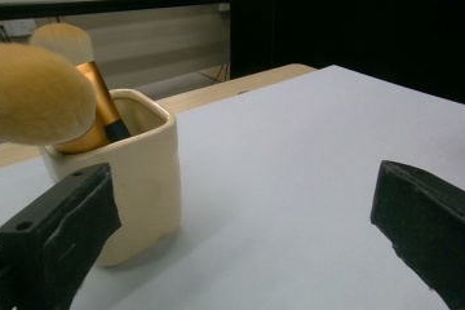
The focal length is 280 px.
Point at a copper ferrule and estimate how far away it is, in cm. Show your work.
Position in the image: (107, 114)
Edge pixels: (85, 64), (112, 122)
Span in the image = sqrt((112 - 85)^2 + (122 - 64)^2) = 64 px
Real span: about 4.4 cm
Depth = focal length * real span / span in the image = 280 * 4.4 / 64 = 19.2 cm
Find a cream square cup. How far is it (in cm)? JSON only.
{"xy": [142, 158], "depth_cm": 17.9}
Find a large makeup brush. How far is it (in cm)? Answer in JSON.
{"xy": [62, 38], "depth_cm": 18.7}
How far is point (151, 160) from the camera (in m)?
0.185
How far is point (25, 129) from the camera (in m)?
0.110
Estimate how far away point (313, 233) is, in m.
0.252
